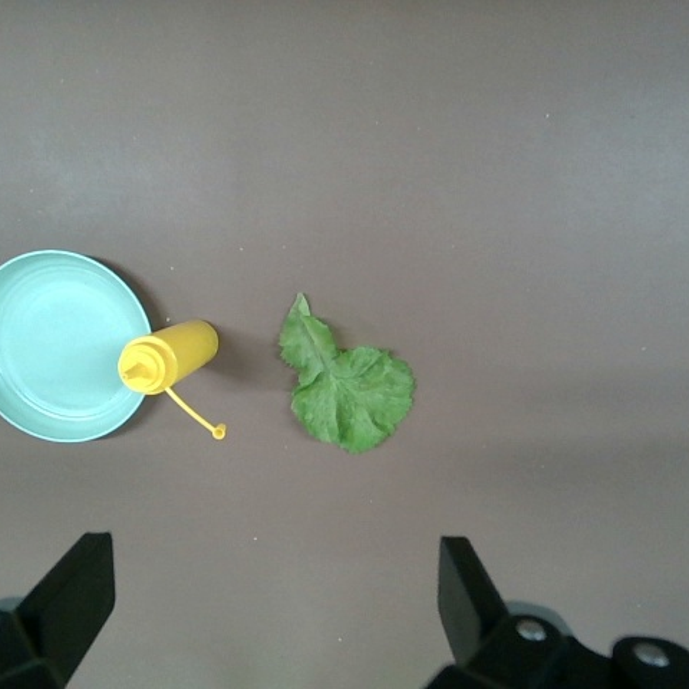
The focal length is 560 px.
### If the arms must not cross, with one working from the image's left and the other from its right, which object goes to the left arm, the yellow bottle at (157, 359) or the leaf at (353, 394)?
the yellow bottle

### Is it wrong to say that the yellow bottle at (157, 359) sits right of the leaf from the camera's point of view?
yes

